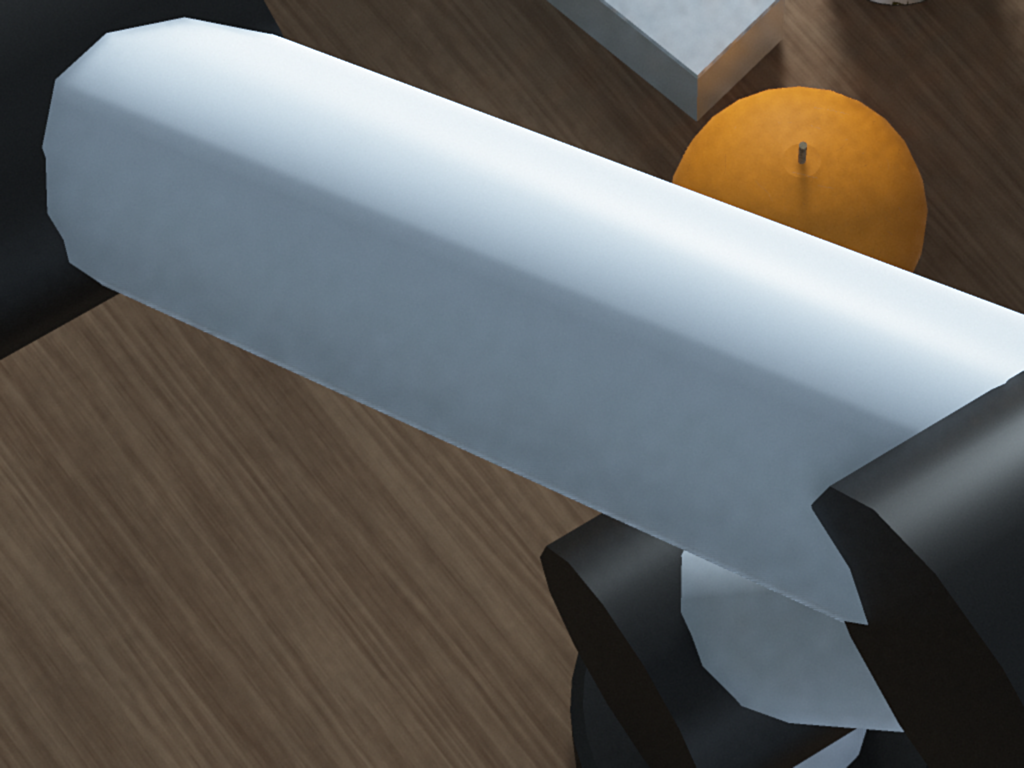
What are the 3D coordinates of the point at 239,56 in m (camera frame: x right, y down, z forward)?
(-0.060, -0.072, 0.710)

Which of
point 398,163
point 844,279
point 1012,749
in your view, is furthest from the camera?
point 398,163

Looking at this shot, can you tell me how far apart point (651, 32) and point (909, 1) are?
0.311 feet

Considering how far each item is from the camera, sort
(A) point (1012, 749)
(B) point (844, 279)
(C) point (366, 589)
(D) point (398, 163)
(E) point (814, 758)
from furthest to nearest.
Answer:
(C) point (366, 589) → (E) point (814, 758) → (D) point (398, 163) → (B) point (844, 279) → (A) point (1012, 749)

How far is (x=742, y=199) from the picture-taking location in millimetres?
1006

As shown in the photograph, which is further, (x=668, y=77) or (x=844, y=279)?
(x=668, y=77)

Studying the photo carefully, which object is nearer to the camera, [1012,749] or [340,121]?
[1012,749]

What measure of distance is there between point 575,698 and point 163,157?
1.092 ft

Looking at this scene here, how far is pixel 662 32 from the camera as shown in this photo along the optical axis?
107.7 cm

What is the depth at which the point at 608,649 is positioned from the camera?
881mm

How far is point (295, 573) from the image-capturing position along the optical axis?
1039 millimetres

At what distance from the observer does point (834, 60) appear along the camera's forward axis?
110.5 centimetres

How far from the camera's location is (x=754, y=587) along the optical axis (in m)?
0.769

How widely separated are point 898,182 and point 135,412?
260 millimetres

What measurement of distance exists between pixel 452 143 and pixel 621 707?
281mm

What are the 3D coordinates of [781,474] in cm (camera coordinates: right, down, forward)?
(5.0, 1.7, 60.3)

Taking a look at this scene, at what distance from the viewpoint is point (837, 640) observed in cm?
70.2

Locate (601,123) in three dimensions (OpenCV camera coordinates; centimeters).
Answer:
(3.0, -8.9, 110.0)

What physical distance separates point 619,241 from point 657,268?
12mm

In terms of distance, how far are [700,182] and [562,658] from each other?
156 mm

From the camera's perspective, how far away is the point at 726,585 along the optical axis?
799 mm

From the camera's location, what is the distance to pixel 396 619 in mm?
1031
